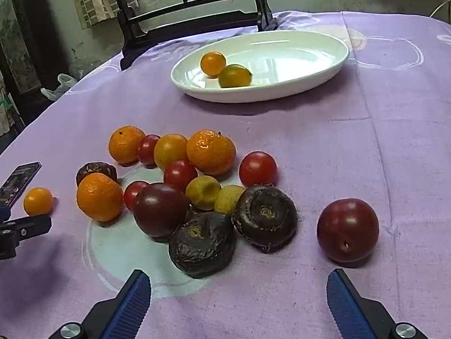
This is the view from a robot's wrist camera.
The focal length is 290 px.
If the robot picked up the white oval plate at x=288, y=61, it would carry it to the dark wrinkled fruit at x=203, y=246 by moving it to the left in the frame.
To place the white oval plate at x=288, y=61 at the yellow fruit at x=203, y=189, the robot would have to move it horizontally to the left in the image.
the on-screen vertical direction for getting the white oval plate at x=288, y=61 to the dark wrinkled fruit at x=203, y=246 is down
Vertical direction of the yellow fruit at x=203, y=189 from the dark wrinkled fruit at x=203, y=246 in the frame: up
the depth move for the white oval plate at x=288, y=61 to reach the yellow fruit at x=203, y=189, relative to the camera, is closer
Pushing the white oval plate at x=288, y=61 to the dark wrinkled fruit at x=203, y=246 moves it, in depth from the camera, closer
